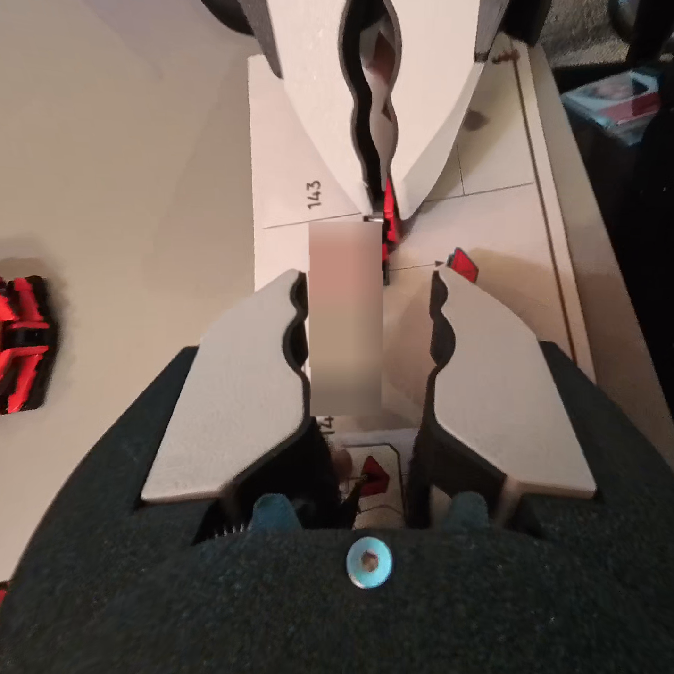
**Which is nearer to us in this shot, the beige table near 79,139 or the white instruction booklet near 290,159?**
white instruction booklet

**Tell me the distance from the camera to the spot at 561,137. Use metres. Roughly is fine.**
0.14

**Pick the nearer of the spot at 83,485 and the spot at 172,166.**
spot at 83,485

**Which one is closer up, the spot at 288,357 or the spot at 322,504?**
spot at 288,357

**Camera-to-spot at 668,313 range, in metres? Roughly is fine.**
0.16

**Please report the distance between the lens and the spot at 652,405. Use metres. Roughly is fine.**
0.12

